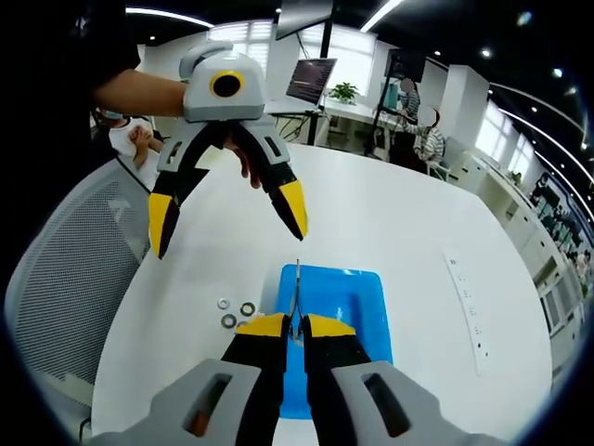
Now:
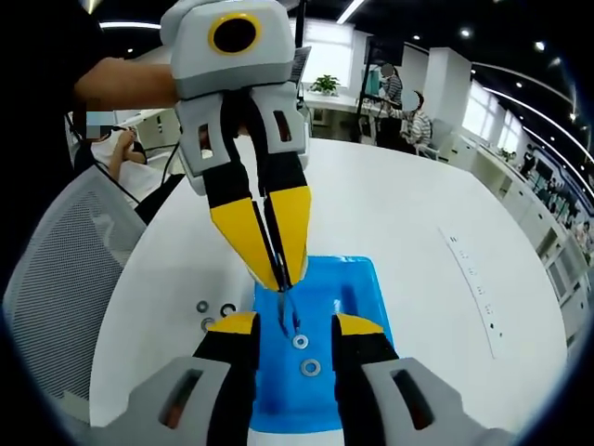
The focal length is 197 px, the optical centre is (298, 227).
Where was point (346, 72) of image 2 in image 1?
[365, 81]
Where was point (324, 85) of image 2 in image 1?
[342, 92]
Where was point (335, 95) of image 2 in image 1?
[352, 103]
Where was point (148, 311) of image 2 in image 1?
[165, 304]
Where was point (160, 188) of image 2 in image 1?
hidden
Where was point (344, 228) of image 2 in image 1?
[355, 242]
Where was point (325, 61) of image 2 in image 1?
[346, 68]
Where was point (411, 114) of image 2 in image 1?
[426, 131]
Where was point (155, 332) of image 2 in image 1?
[172, 324]
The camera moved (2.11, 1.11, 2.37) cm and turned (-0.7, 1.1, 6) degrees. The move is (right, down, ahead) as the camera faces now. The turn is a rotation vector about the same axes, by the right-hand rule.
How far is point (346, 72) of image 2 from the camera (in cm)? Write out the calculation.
Same point in image 1: (365, 81)
Lens distortion: too large to triangulate
Depth by eye ≈ 296.2 cm
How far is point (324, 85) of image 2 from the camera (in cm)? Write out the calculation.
Same point in image 1: (342, 92)
Lens distortion: too large to triangulate
Depth by eye ≈ 233.2 cm
